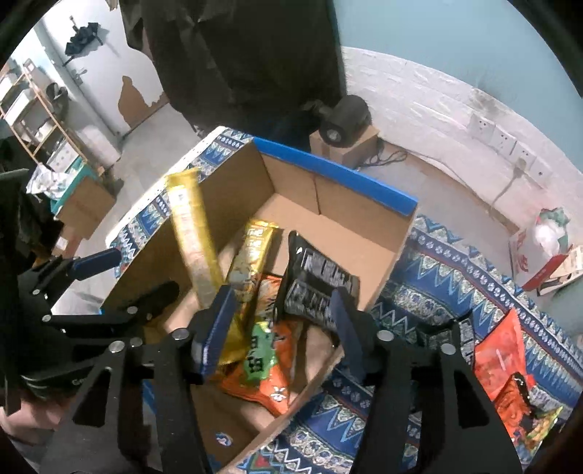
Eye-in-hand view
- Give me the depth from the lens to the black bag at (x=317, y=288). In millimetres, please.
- About 201mm.
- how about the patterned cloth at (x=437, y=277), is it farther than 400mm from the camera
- Nope.
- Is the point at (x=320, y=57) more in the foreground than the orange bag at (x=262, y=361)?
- Nope.
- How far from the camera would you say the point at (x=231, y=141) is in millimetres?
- About 456mm.
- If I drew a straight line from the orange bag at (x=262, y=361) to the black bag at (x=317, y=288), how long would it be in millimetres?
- About 88mm.
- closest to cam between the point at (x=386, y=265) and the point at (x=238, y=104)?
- The point at (x=386, y=265).
